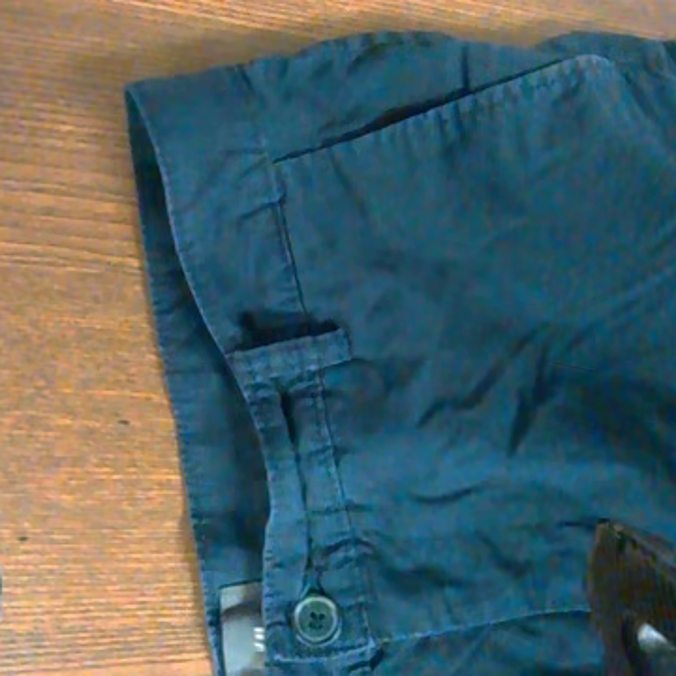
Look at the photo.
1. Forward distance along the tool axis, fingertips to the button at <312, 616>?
8.1 cm
